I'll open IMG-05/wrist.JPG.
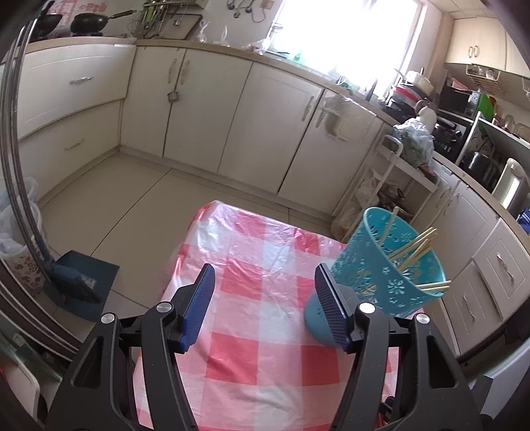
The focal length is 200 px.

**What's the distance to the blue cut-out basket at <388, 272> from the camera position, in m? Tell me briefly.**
Estimated at 0.141 metres.

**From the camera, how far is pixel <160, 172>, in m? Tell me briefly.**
1.107 metres.

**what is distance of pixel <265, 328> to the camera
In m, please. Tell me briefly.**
0.221 metres or so.

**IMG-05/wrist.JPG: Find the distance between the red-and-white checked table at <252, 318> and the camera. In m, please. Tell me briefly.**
0.226 metres.

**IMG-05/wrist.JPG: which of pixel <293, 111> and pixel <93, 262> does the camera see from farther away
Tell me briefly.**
Probably pixel <293, 111>.

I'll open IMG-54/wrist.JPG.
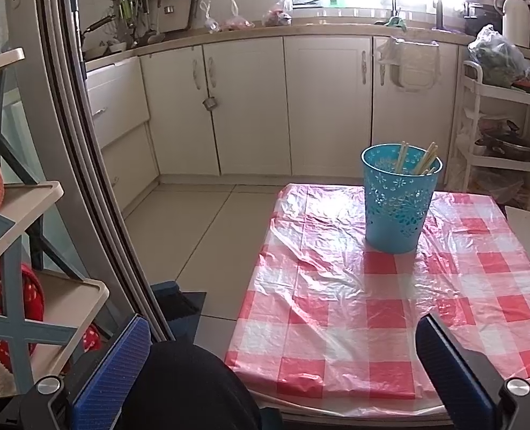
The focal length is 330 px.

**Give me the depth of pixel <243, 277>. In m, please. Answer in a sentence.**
That's 1.157 metres.

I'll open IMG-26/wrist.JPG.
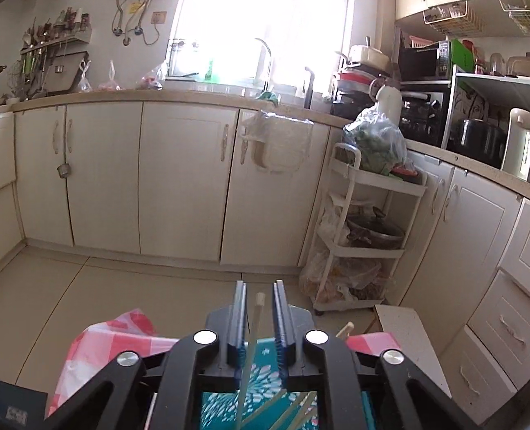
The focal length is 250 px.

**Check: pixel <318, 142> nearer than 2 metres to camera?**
yes

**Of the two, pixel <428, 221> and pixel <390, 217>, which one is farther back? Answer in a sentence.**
The farther one is pixel <390, 217>.

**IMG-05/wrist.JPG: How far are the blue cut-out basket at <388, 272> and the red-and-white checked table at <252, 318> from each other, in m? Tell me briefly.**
roughly 0.164 metres

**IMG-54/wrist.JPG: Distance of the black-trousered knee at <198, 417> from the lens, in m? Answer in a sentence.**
The camera is 0.232 metres from the black-trousered knee at <198, 417>.

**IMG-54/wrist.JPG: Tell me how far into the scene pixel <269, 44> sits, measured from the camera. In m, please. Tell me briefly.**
Maybe 1.274 metres.

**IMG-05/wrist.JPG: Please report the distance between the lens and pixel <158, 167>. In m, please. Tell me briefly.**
Looks like 1.139 metres.

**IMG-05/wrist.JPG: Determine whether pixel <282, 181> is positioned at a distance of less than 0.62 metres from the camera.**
no

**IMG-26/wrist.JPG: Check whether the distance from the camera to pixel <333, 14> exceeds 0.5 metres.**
yes

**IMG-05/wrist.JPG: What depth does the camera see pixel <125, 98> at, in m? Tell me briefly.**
Approximately 0.876 metres.

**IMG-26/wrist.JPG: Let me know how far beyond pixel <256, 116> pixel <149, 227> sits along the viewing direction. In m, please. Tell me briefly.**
About 0.143 metres.

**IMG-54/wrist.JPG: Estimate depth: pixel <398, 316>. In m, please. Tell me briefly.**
Roughly 0.427 metres.

